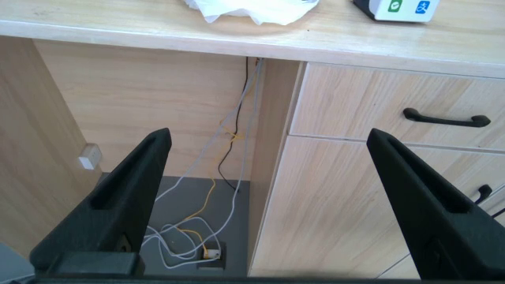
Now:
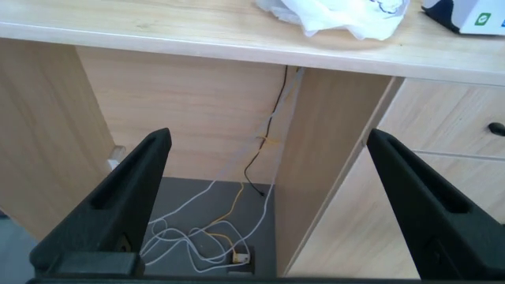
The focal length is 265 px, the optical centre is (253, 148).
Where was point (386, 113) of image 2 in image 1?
[299, 99]
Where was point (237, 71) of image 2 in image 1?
[198, 66]
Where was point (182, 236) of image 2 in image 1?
[154, 232]
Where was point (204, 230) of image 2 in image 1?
[177, 227]
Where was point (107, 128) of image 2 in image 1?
[76, 125]
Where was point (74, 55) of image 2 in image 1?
[34, 51]
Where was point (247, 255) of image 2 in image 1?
[218, 251]
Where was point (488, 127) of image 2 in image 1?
[403, 113]
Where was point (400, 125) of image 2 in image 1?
[316, 111]
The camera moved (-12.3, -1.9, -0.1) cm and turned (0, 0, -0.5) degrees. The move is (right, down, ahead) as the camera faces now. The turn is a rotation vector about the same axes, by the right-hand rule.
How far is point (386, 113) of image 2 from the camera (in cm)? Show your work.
Same point in image 1: (299, 99)
Lens distortion: small
Corrected for the turn = (299, 99) rotated by (0, 0, 0.5) degrees = (299, 99)
Disparity in x = 299 - 386 = -87 px
Pixels from centre = 299 - 253 = 46 px
Depth = (focal length * move right - pixels from centre * move ahead) / disparity = (265 * (-12.3) - 46 * (-0.1)) / (-87) = (-3259.5 - (-4.6)) / (-87) = -3254.9 / (-87) = 37.4 cm
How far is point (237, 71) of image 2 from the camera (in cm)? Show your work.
Same point in image 1: (198, 66)
Lens distortion: small
Corrected for the turn = (198, 66) rotated by (0, 0, 0.5) degrees = (199, 66)
Disparity in x = 199 - 237 = -38 px
Pixels from centre = 199 - 253 = -54 px
Depth = (focal length * move right - pixels from centre * move ahead) / disparity = (265 * (-12.3) - (-54) * (-0.1)) / (-38) = (-3259.5 - 5.4) / (-38) = -3264.9 / (-38) = 85.9 cm
